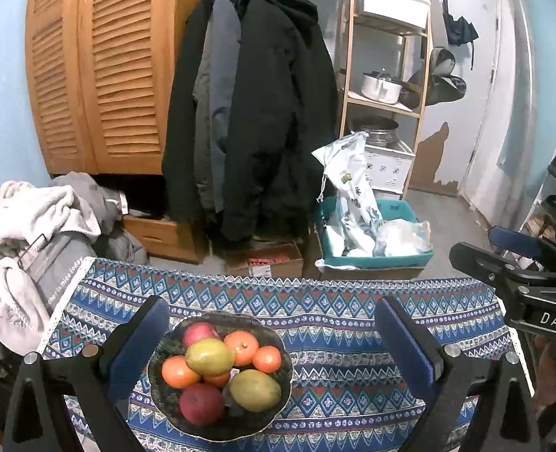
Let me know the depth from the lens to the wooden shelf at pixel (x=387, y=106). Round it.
72 cm from the camera.
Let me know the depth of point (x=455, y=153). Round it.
150 cm from the camera.
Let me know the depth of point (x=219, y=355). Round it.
32 cm from the camera.
